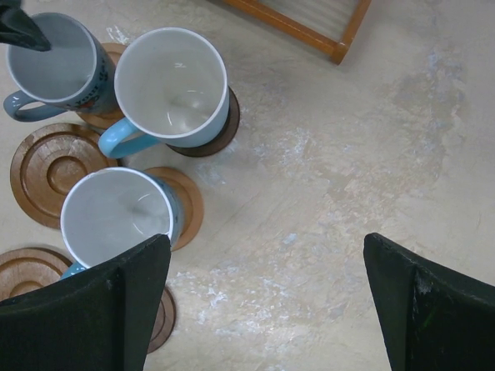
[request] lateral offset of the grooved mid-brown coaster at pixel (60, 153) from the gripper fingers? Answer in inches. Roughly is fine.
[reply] 8 in left
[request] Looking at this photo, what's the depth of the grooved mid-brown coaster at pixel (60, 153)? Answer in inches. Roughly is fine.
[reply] ~13 in
